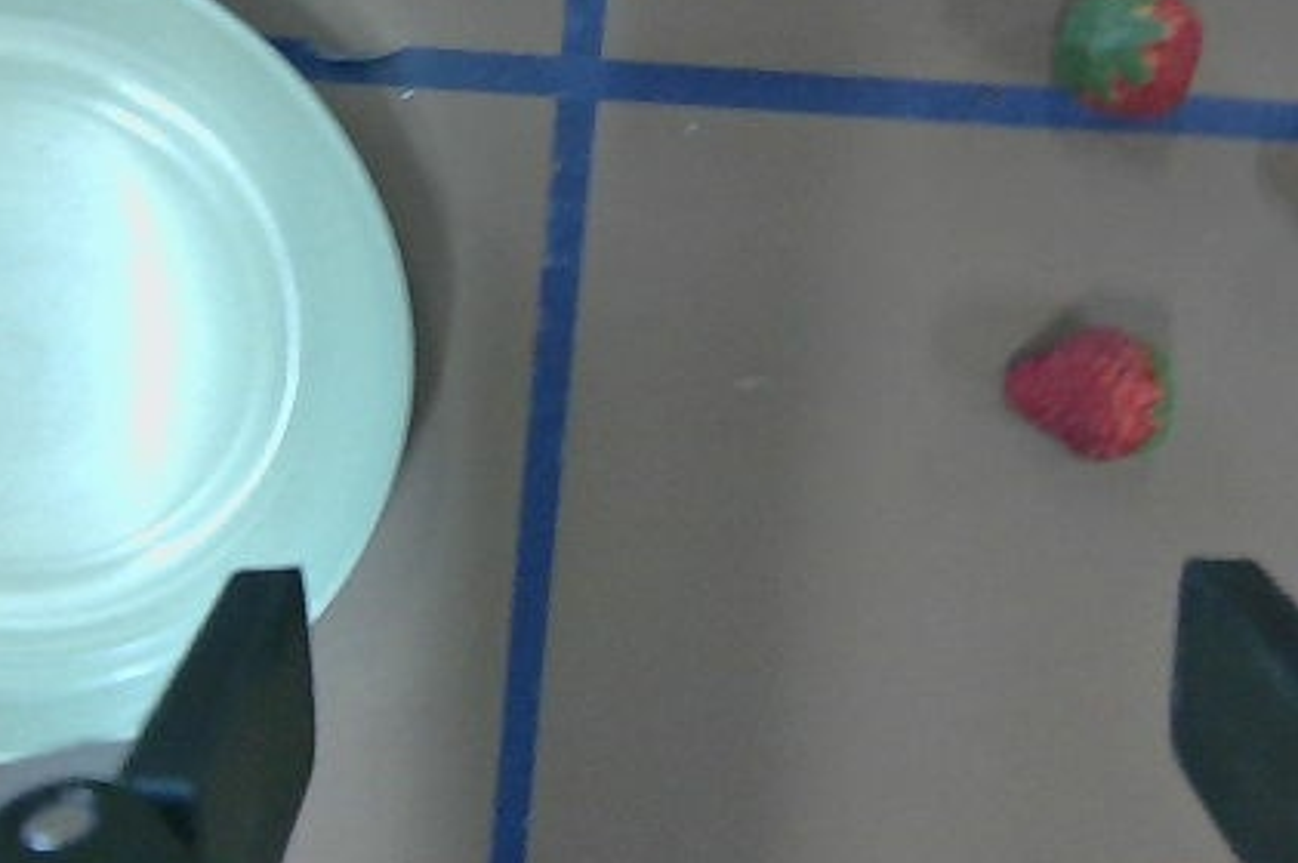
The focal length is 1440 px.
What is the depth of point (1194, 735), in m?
0.14
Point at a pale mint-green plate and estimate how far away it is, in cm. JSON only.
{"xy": [16, 315], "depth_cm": 34.1}
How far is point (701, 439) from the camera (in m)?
0.37
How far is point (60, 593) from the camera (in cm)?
35.4
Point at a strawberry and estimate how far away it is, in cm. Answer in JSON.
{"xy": [1092, 389], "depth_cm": 34.4}
